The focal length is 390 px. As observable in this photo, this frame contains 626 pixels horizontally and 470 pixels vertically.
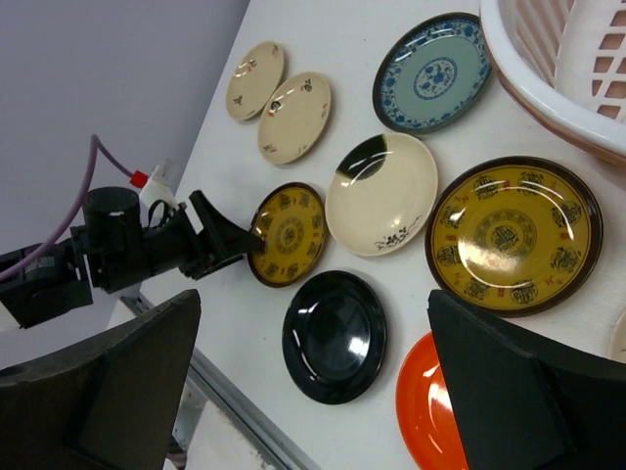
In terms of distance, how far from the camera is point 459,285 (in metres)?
0.367

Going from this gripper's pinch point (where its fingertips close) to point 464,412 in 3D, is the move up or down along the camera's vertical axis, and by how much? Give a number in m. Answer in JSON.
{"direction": "down", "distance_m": 0.029}

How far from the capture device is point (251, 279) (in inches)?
22.53

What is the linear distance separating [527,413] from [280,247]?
1.554 ft

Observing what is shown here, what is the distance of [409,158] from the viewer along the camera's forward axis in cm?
44.4

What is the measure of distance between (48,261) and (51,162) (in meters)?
0.368

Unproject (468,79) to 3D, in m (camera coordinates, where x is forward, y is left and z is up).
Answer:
(0.416, -0.164, 0.172)

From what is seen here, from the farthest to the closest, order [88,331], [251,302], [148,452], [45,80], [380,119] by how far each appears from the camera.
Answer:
[88,331] > [45,80] > [251,302] > [380,119] > [148,452]

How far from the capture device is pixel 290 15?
0.676 meters

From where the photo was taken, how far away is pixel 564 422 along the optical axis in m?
0.068

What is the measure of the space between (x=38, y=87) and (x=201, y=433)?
0.612m

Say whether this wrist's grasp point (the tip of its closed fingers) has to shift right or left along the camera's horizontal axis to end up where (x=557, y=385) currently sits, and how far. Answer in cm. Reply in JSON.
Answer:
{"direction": "right", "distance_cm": 4.6}

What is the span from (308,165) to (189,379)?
1.233 ft

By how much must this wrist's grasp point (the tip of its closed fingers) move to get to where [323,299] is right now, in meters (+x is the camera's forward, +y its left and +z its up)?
(0.319, -0.009, -0.051)

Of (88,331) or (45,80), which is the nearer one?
(45,80)

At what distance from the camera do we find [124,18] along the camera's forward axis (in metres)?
0.685

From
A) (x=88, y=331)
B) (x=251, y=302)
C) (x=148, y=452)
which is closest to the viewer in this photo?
(x=148, y=452)

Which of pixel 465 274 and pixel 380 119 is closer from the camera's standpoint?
pixel 465 274

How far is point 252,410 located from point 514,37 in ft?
1.613

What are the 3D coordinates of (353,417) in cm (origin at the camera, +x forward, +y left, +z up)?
(41.2, -3.9, -19.3)

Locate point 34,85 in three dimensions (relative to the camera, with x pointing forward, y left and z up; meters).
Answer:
(0.627, 0.466, 0.250)

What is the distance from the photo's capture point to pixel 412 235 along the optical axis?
1.328 ft

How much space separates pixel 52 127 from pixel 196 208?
0.377m

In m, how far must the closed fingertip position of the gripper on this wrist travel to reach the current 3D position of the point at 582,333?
0.267

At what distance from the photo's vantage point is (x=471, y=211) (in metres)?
0.380

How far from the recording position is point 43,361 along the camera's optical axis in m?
0.081

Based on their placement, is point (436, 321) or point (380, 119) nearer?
point (436, 321)
